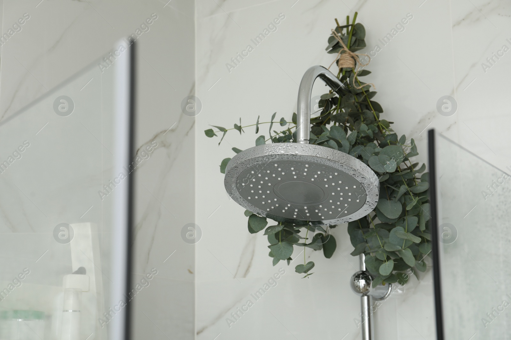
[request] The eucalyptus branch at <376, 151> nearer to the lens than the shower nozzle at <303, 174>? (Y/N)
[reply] N
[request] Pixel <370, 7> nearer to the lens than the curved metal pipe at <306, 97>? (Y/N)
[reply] N
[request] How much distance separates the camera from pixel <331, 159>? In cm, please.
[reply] 96.9 cm
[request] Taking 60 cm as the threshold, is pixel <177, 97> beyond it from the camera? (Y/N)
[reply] Y
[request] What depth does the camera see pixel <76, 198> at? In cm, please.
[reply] 79.7 cm
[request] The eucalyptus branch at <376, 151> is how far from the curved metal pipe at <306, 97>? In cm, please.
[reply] 18.7 cm
